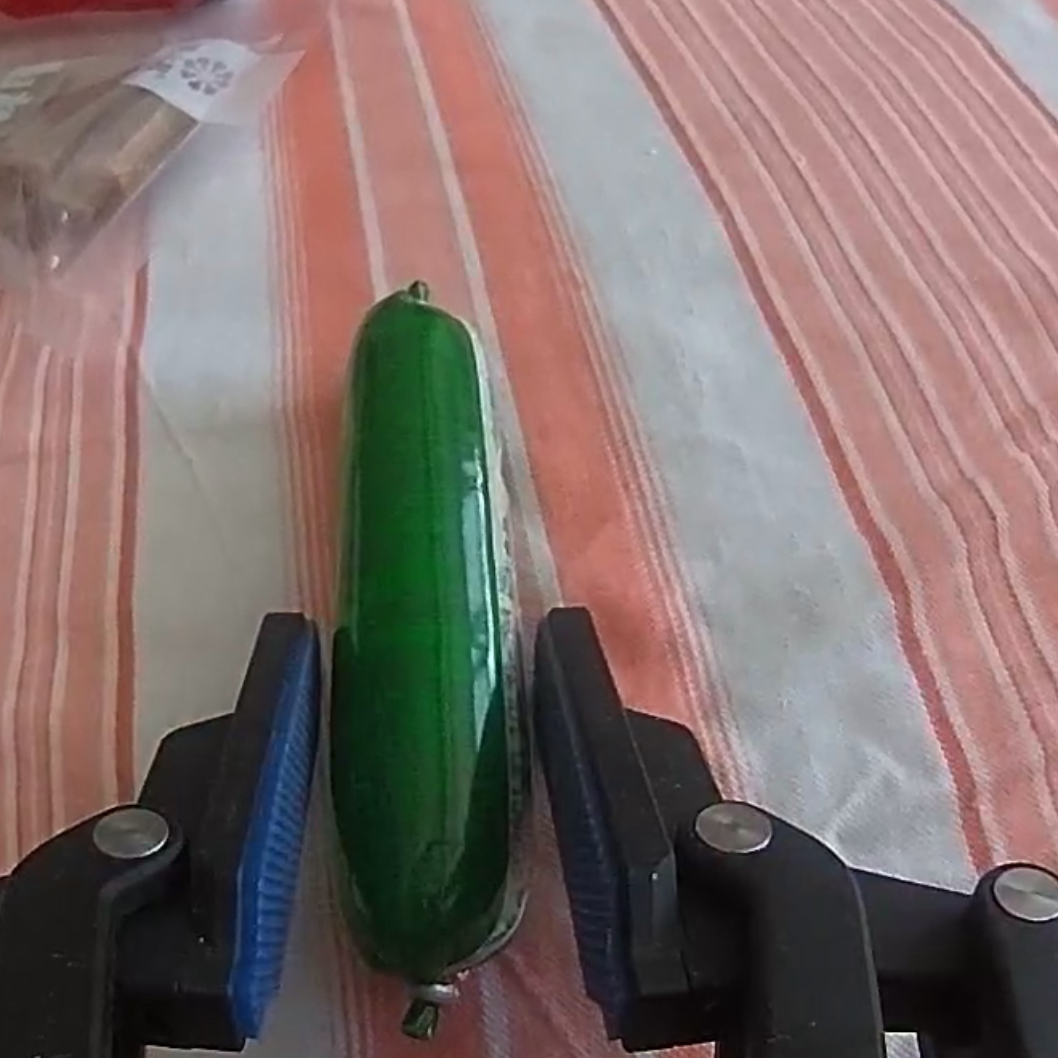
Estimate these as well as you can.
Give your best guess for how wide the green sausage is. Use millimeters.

About 21 mm.

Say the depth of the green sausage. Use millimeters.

Its depth is about 106 mm.

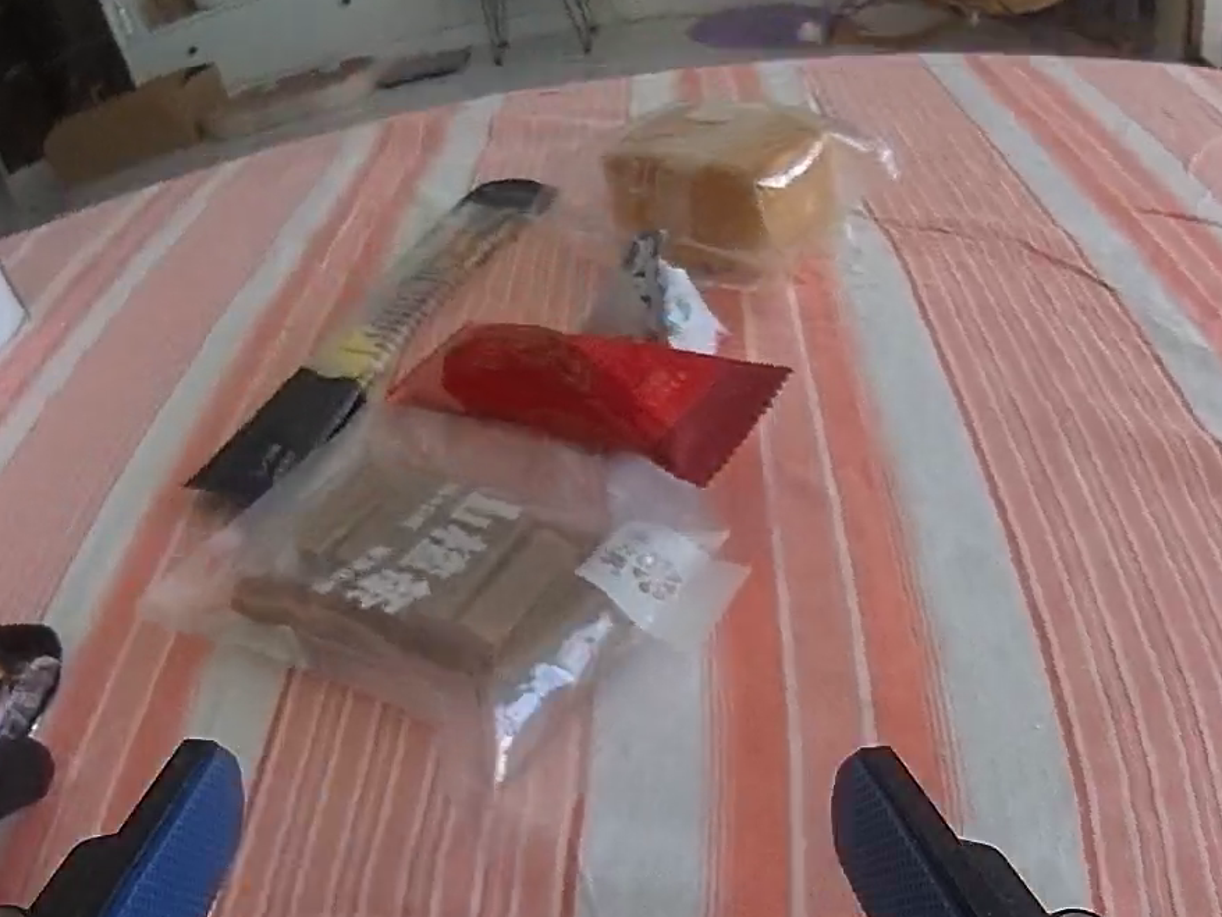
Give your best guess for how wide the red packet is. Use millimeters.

About 30 mm.

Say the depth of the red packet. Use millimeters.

Its depth is about 217 mm.

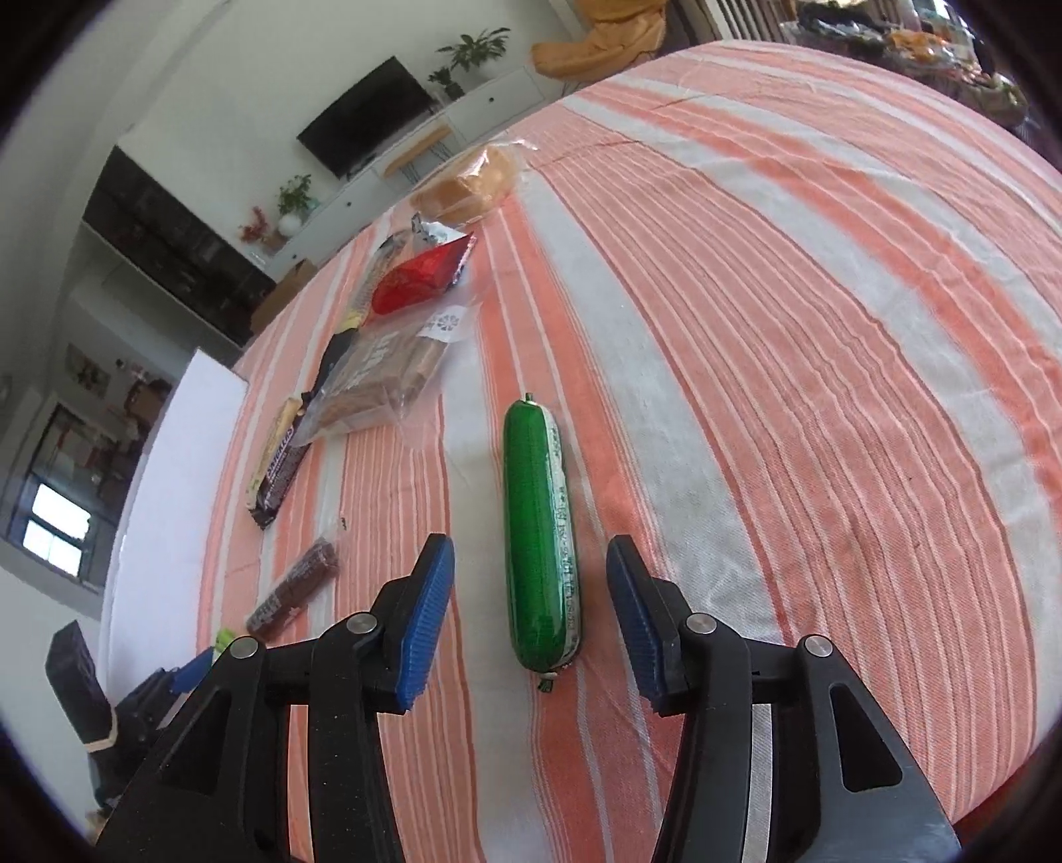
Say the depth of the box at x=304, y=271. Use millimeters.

Its depth is about 2457 mm.

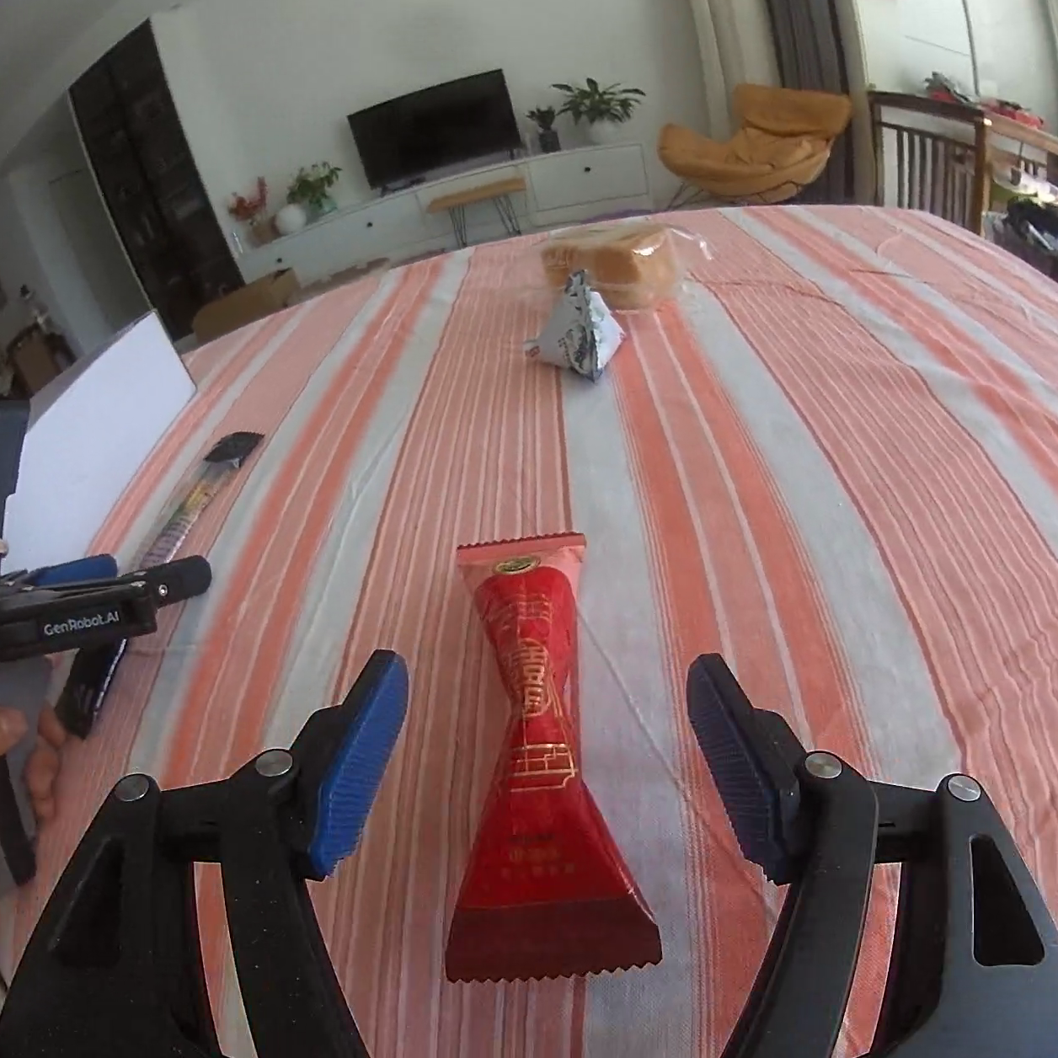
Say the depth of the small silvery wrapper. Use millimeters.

Its depth is about 250 mm.

